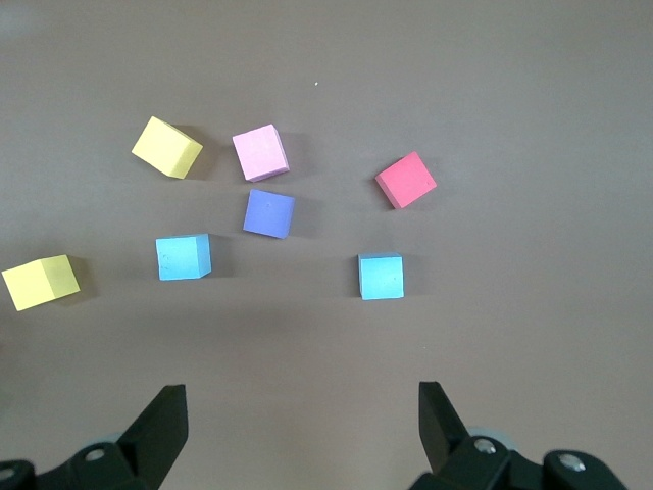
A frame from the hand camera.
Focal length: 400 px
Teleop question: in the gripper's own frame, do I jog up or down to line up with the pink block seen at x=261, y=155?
up
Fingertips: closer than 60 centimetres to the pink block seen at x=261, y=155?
yes
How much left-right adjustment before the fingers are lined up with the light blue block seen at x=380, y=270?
right: 8.8 centimetres
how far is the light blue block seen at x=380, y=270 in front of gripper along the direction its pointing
40.2 centimetres
